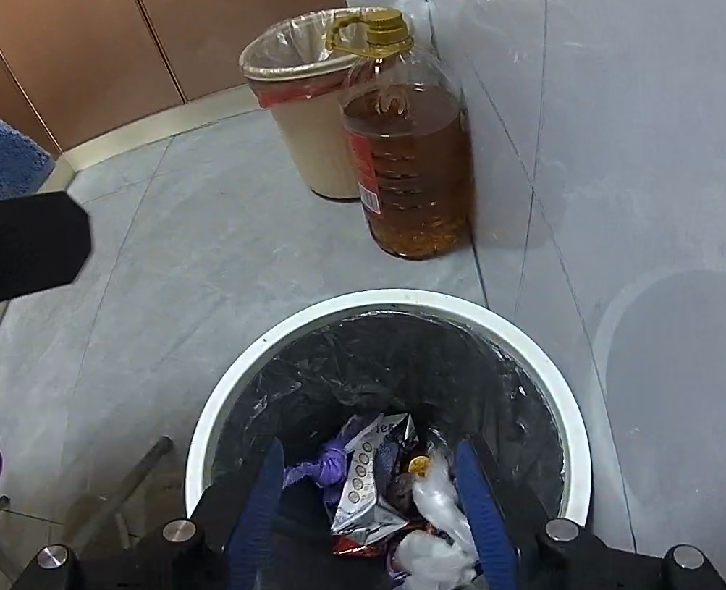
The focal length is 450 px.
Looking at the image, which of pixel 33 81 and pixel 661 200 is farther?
pixel 33 81

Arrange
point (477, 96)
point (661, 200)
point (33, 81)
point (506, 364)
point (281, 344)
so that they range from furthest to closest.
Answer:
point (33, 81) > point (477, 96) > point (281, 344) > point (506, 364) > point (661, 200)

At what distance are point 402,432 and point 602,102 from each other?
0.33m

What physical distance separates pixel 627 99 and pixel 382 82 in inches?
17.03

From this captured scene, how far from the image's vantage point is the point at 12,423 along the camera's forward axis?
2.052 ft

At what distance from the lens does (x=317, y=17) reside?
68.4cm

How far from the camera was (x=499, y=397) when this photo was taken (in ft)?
0.97

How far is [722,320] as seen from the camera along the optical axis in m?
0.10

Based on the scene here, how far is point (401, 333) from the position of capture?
1.054 feet

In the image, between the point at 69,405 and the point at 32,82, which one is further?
the point at 32,82

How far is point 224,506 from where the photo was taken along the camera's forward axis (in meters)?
0.08

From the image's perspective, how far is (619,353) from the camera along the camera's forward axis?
0.610 ft

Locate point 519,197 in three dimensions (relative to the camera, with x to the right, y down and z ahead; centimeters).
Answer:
(12.8, -8.2, 34.8)

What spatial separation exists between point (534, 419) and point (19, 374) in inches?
35.83

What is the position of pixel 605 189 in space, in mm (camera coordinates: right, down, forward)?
(110, -50, 179)

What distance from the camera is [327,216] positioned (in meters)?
0.76

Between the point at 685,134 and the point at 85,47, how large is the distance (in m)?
1.20

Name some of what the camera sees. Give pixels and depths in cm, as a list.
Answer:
- beige bin (305, 119): 62.1 cm
- large oil bottle (414, 156): 52.3 cm
- white-rimmed trash bin (392, 300): 30.6 cm
